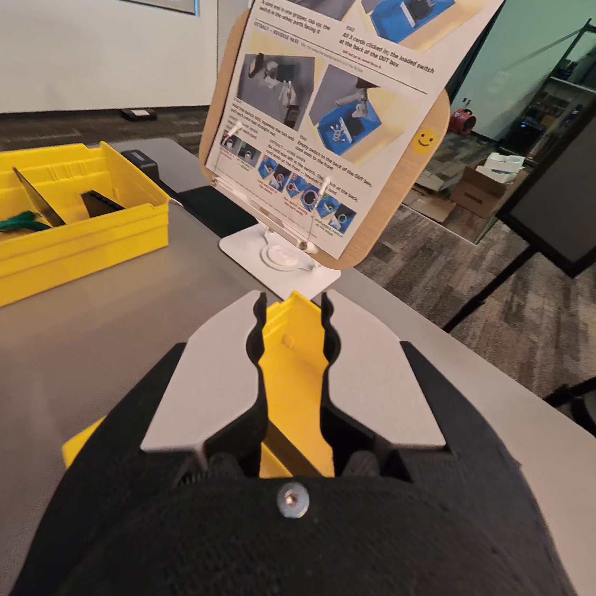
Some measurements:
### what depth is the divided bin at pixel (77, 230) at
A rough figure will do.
379 millimeters.

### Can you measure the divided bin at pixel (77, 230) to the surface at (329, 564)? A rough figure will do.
475 millimeters.

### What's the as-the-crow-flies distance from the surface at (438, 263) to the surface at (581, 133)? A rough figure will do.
1600 millimeters.

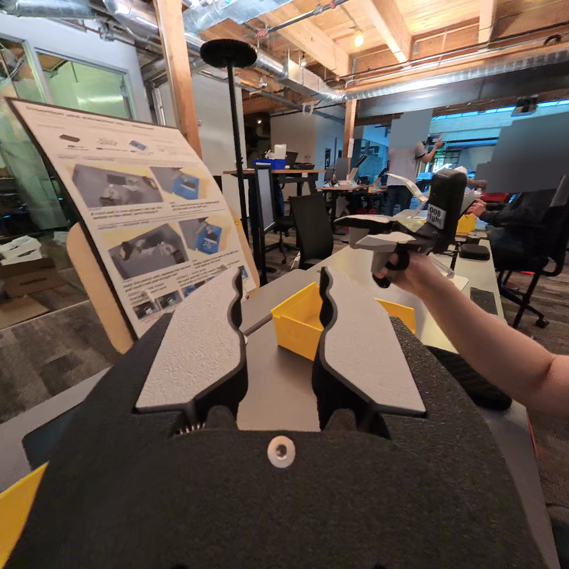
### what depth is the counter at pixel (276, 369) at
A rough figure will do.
541 millimeters.

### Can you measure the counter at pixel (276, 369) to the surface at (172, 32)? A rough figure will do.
3416 millimeters.

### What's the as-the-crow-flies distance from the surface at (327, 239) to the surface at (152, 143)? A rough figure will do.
1476 millimeters.

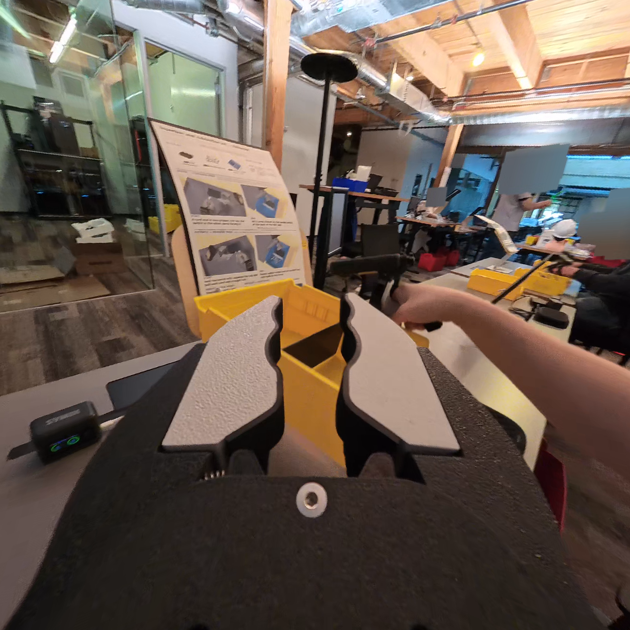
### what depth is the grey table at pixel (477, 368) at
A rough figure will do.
814 millimeters.

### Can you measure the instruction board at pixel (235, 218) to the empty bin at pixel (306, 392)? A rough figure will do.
444 millimeters.

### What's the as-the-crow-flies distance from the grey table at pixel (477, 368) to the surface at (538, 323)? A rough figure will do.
805 millimeters.

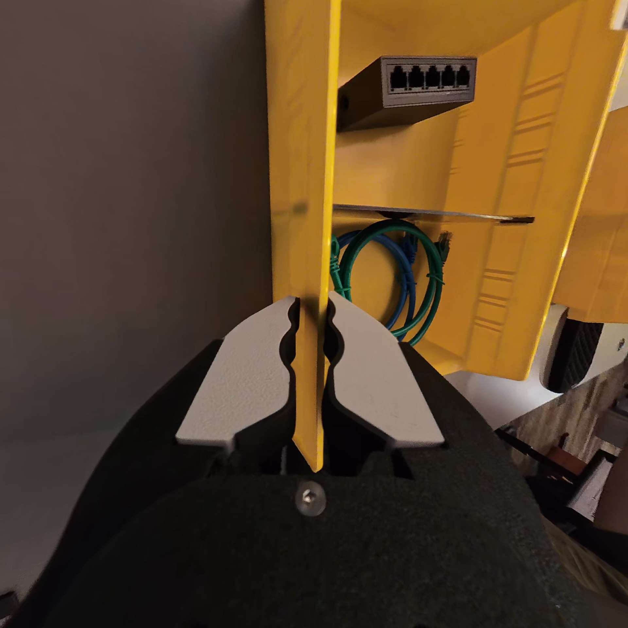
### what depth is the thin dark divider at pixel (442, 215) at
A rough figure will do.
179 millimeters.

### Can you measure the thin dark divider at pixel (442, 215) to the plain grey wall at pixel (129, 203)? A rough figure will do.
198 millimeters.

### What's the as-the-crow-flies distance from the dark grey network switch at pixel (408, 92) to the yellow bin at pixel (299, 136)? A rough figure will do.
90 millimeters.

